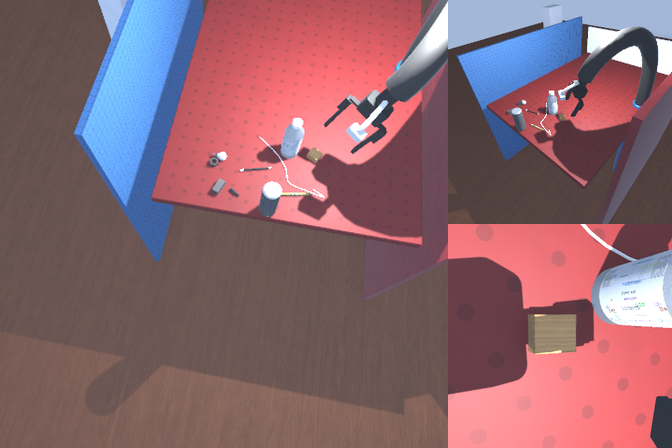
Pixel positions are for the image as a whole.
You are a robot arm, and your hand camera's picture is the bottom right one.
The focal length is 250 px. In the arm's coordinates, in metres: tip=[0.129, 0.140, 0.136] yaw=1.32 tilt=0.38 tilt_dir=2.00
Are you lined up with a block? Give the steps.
Block: pixel (552, 333)
Spot straight below the gripper: (506, 372)
Offset right in the image ≈ 0.035 m
Offset up in the image ≈ 0.035 m
Image right, in the arm's axes = (cos(yaw), sin(yaw)) = (cos(1.32), sin(1.32)) = (0.248, 0.969)
Image up, in the arm's axes = (-sin(yaw), cos(yaw)) = (-0.969, 0.248)
Move = offset right × image right + offset up × image up = 0.035 × (0.248, 0.969) + 0.035 × (-0.969, 0.248) = (-0.025, 0.043) m
Goal = tip + move = (0.129, 0.140) + (-0.025, 0.043) = (0.104, 0.183) m
Length of the move = √((-0.025)² + 0.043²) = 0.050 m
Lined up (within 0.02 m)? 0.050 ≥ 0.02, so no
